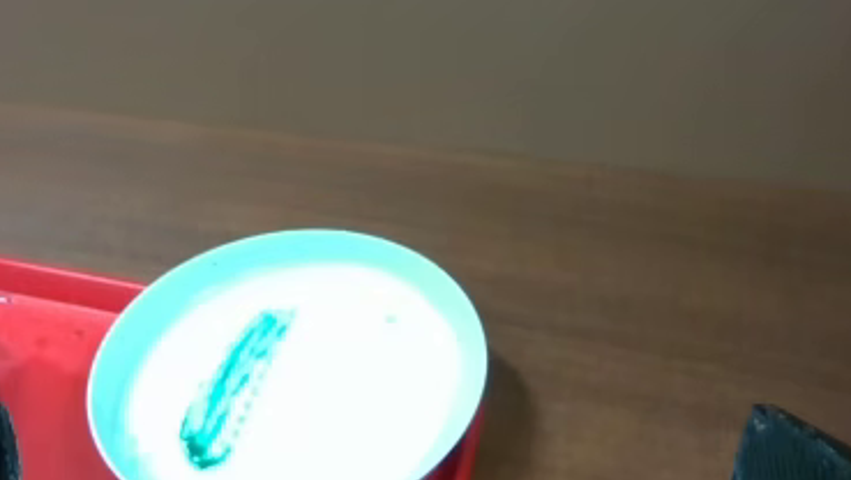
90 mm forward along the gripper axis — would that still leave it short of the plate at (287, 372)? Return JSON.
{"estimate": true}
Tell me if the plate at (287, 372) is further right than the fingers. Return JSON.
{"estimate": false}
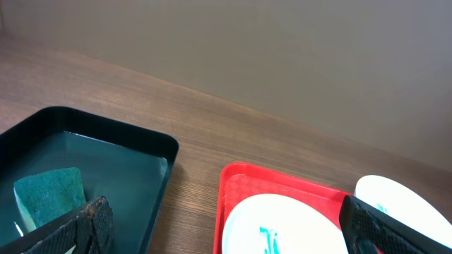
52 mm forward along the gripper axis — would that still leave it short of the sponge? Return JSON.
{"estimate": true}
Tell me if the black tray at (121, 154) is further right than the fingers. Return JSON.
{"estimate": false}
